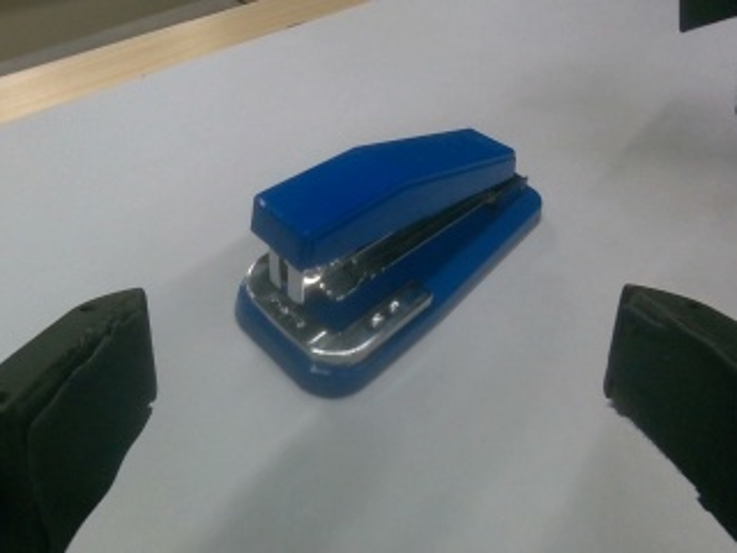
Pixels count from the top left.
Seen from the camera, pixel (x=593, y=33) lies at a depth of 0.37 m.
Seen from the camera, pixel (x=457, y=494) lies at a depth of 0.14 m.
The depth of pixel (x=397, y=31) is 0.35 m.
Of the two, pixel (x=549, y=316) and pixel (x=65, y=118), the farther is pixel (x=65, y=118).
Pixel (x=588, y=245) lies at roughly 0.22 m from the camera.
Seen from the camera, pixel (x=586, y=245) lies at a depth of 0.22 m.
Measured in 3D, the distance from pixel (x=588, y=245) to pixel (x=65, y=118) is 0.26 m.
